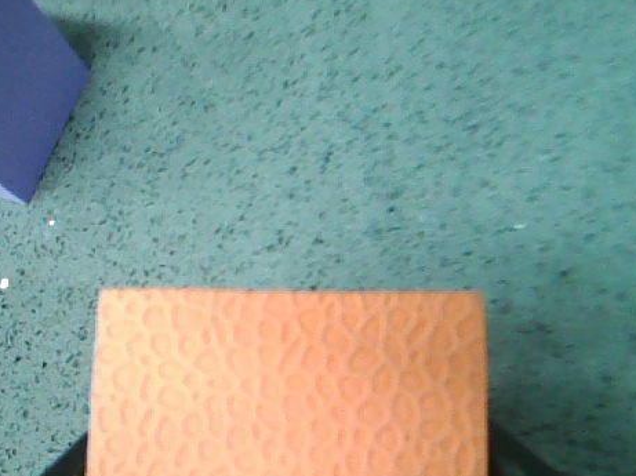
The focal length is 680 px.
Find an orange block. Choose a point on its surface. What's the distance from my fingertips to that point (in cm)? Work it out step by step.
Where the fingertips would meet: pixel (291, 468), depth: about 11.7 cm
Orange block: pixel (286, 473), depth: about 8.2 cm
Forward = object depth - fingertip depth = 8.2 - 11.7 = -3.5 cm
Right of the fingertips: about -0.2 cm
Down from the fingertips: about -0.9 cm
Distance = sqrt(forward^2 + right^2 + down^2) = sqrt((-3.5)^2 + (-0.2)^2 + (-0.9)^2) = 3.6 cm
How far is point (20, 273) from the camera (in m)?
0.24
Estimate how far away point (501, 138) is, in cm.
22.0
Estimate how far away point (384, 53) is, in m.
0.24
